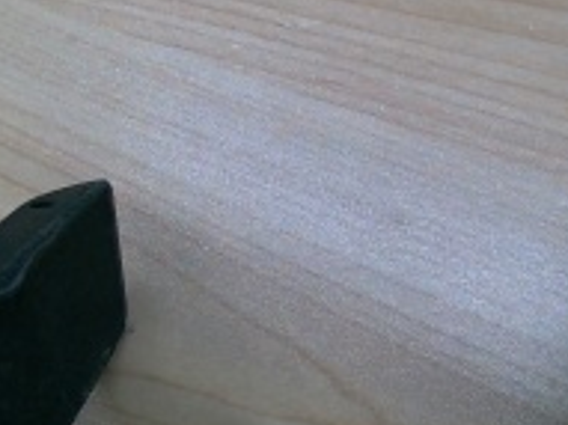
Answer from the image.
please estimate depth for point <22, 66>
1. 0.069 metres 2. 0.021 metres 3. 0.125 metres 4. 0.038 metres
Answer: 3
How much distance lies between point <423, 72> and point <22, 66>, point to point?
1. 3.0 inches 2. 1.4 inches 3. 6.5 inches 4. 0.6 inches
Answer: 1
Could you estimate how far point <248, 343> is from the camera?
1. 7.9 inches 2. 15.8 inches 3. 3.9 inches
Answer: 3
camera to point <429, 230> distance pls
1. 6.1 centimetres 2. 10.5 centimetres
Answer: 2
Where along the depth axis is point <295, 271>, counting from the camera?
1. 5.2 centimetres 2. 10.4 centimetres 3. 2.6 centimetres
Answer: 2
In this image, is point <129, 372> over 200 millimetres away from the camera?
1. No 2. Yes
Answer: 1
